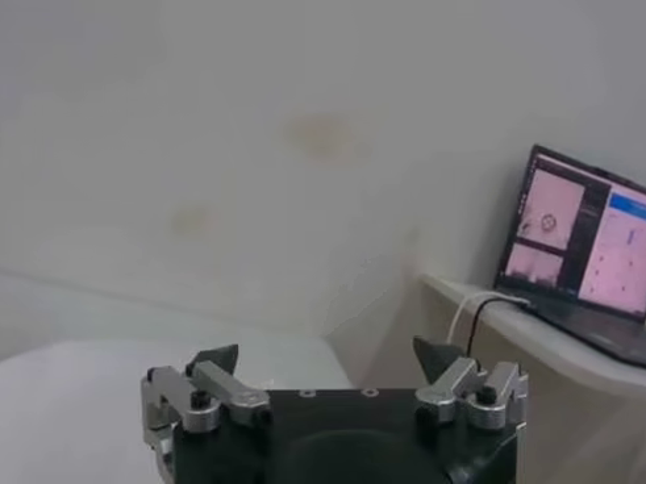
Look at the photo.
| pixel column 9, row 78 vs pixel column 495, row 23 closest | Pixel column 9, row 78. |
| distance from pixel column 9, row 78 to pixel column 484, row 258 | 772 mm. |
| line length pixel column 245, row 217 to pixel column 123, row 137 | 205 mm. |
| range to pixel column 123, row 137 | 600 mm. |
| pixel column 296, row 282 to pixel column 3, row 424 straight line | 448 mm. |
